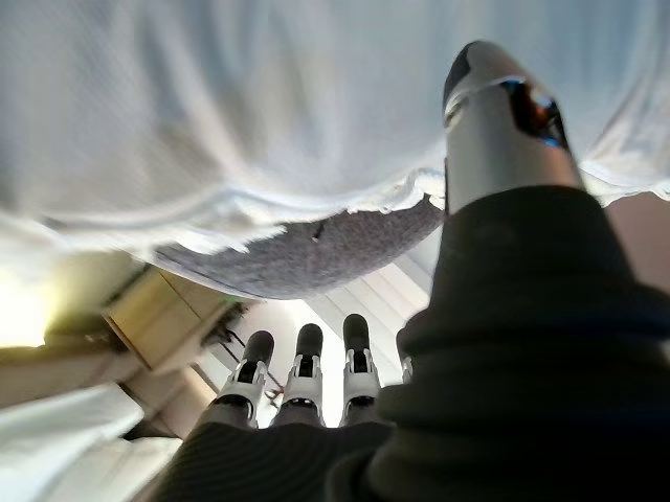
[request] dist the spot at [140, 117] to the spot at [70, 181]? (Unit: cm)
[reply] 3.5
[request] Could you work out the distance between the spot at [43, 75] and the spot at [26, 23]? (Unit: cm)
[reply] 1.3
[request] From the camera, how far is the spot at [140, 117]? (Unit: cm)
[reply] 11.1
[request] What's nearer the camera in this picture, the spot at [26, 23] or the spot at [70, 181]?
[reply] spot at [26, 23]
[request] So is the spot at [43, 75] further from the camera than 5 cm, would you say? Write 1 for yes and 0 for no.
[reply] 1
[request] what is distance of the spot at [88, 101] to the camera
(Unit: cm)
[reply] 10.4
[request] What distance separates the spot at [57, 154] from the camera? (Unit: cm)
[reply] 10.9
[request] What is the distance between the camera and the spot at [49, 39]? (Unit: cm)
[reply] 9.3
